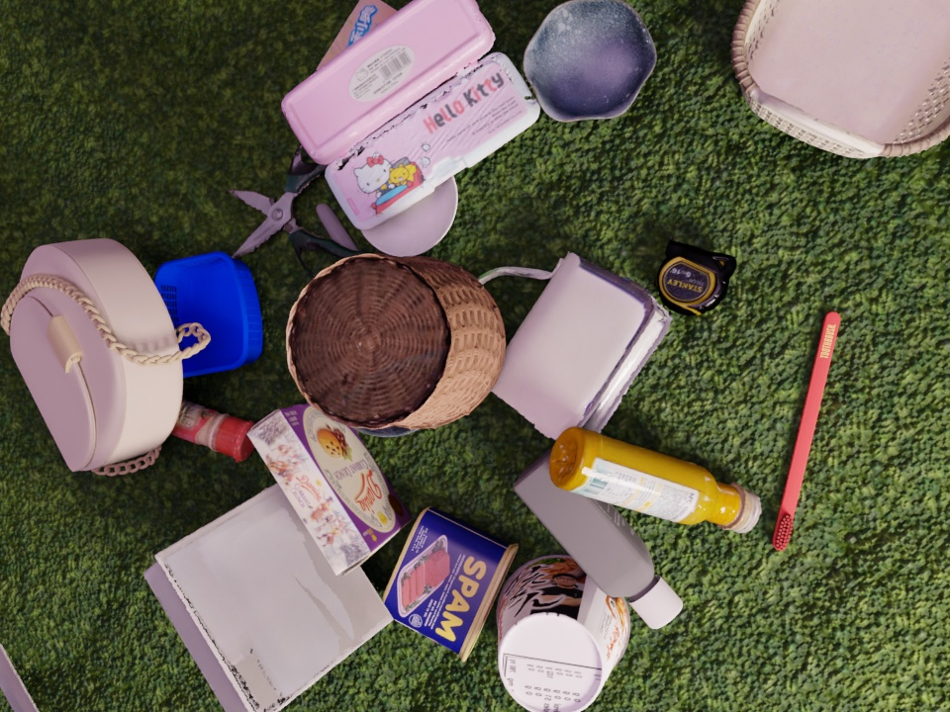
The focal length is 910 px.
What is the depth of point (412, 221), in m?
0.85
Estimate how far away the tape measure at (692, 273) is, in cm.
79.6
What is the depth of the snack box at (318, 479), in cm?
82.9
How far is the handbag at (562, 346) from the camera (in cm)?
82.2
